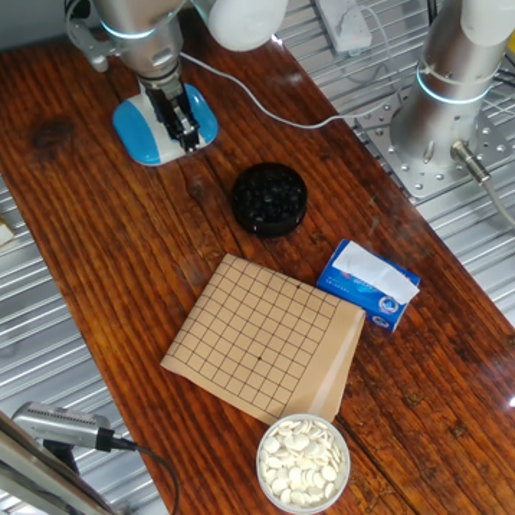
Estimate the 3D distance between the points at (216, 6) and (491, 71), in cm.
47.4
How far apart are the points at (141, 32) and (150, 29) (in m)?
0.01
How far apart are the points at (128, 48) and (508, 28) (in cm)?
53.6
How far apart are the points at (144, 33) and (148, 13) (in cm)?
3.1
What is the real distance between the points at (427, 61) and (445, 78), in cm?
4.1
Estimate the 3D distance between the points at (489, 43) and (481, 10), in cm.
7.8
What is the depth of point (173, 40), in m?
0.92
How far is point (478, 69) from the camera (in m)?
1.01
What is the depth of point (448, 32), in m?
0.98
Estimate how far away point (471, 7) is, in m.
0.90
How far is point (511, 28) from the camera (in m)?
0.95
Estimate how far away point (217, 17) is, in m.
0.78
